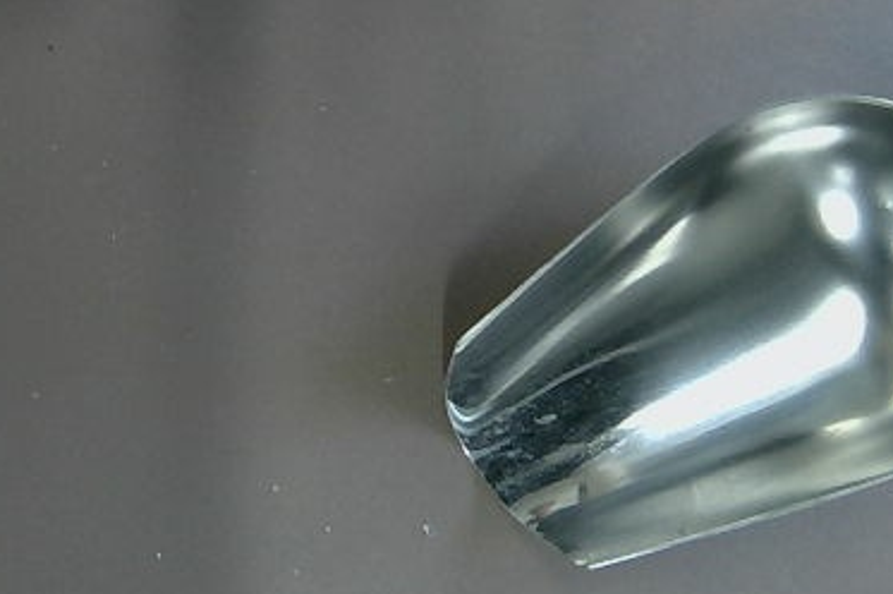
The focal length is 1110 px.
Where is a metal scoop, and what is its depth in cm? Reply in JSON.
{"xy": [760, 326], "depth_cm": 28.4}
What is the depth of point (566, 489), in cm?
29.4
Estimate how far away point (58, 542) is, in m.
0.309
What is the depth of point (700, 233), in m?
0.278
